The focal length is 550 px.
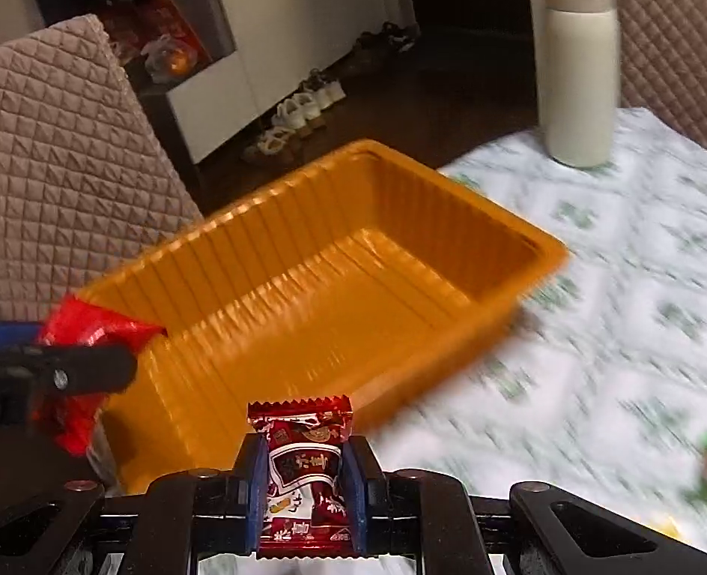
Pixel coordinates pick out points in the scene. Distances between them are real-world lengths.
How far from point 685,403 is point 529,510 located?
0.269 metres

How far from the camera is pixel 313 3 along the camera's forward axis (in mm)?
2347

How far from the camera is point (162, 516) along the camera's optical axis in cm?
7.6

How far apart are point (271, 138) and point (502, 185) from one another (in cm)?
180.6

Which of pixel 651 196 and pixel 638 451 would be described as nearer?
pixel 638 451

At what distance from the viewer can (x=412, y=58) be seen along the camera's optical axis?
2.736 m

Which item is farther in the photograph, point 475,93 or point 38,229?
point 475,93

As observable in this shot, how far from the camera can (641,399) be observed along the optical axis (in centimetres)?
29.6

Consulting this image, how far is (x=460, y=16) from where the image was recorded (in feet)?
9.269

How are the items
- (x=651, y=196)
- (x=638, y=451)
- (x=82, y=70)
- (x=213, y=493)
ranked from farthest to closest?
1. (x=82, y=70)
2. (x=651, y=196)
3. (x=638, y=451)
4. (x=213, y=493)

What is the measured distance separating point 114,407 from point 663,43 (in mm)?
1070

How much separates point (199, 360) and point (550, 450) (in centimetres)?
24.4

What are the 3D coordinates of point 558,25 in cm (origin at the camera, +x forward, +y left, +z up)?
(40.5, -17.2, 21.5)

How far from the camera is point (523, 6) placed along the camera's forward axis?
2543 mm

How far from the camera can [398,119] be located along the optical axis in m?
2.243

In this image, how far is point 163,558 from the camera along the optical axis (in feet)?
0.213

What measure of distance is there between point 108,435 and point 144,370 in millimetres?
120

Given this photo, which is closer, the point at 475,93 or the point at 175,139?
the point at 175,139

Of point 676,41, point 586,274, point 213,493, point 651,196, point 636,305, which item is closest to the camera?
point 213,493

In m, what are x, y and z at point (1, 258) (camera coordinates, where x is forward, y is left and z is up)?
(0.664, 0.483, 0.046)

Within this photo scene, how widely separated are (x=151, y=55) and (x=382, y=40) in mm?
1278

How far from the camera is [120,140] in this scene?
31.01 inches

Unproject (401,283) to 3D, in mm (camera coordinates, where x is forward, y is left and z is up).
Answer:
(408, -35, 3)
